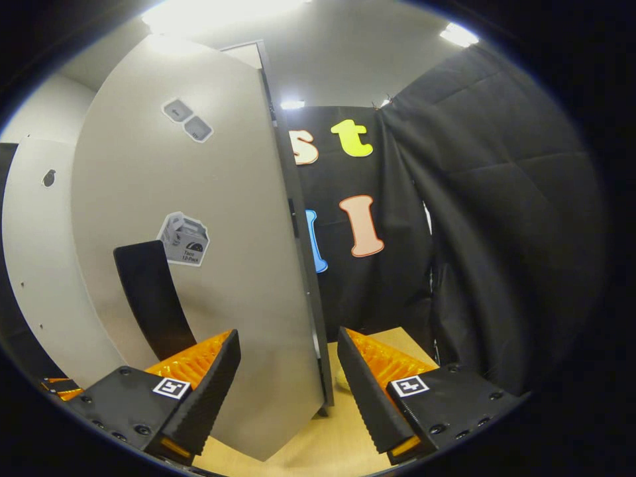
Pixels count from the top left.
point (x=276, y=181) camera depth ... 10 in
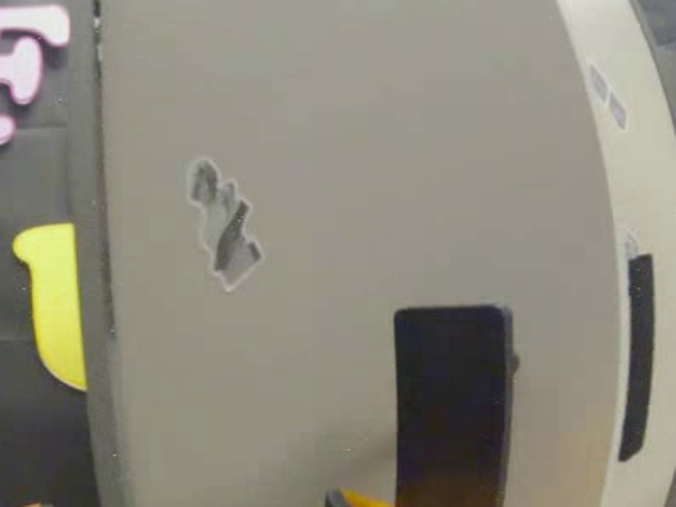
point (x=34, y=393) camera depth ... 30 in
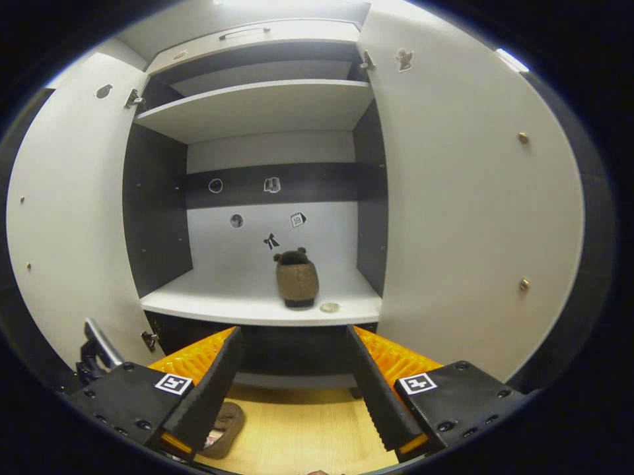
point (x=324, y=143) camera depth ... 21 in
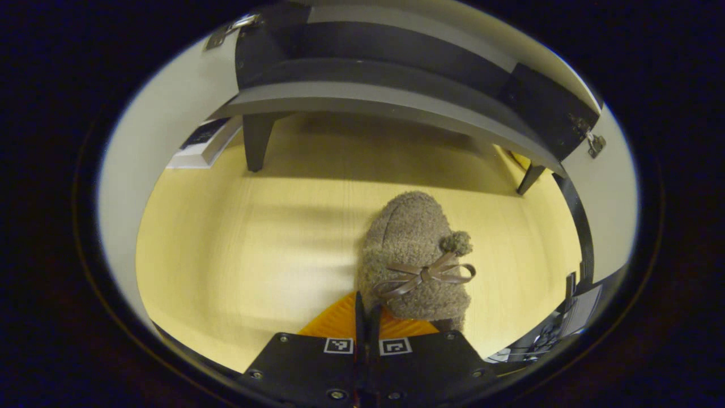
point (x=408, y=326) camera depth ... 3 in
